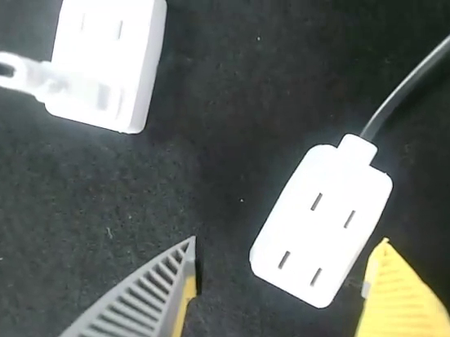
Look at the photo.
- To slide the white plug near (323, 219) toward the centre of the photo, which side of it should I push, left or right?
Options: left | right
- right
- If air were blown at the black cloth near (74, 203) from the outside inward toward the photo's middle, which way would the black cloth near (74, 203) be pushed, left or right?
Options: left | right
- right
